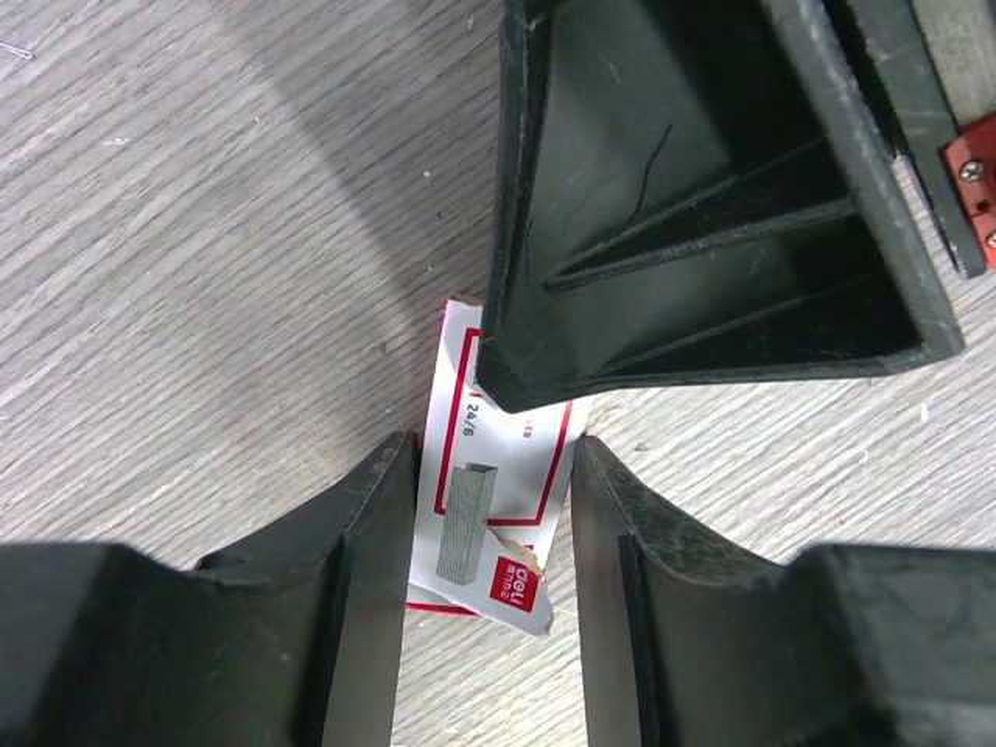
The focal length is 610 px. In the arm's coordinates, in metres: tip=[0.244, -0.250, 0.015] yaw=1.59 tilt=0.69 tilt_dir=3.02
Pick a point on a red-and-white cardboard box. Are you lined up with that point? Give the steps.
Red-and-white cardboard box: at (495, 467)
Spot straight below the gripper: (489, 445)
Offset right in the picture ≈ 0.001 m
Offset up in the picture ≈ -0.003 m
Picture right, in the arm's axes = (cos(yaw), sin(yaw)) = (cos(1.59), sin(1.59)) = (-0.019, 1.000)
Picture up, in the arm's axes = (-sin(yaw), cos(yaw)) = (-1.000, -0.019)
Move = offset right × picture right + offset up × picture up = 0.001 × (-0.019, 1.000) + (-0.003) × (-1.000, -0.019) = (0.003, 0.001) m
Goal = tip + move = (0.244, -0.250) + (0.003, 0.001) = (0.247, -0.249) m
Length of the move = √(0.003² + 0.001²) = 0.003 m
Lined up (within 0.02 m)? 0.003 < 0.02, so yes
